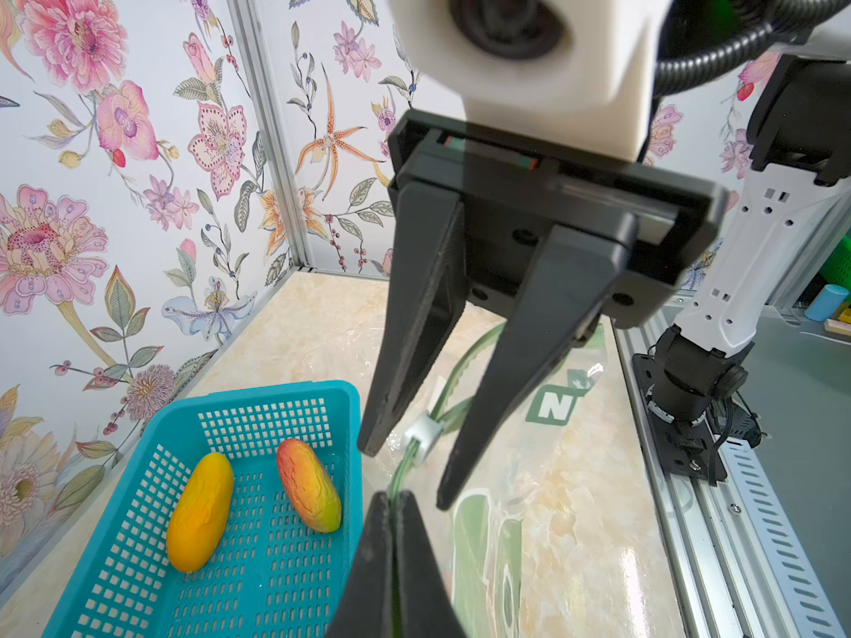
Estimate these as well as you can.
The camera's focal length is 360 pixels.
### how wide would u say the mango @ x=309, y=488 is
around 5.1 centimetres

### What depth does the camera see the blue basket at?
around 39.0 centimetres

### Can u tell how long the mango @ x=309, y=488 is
around 11.7 centimetres

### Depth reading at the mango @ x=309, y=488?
around 42.0 centimetres

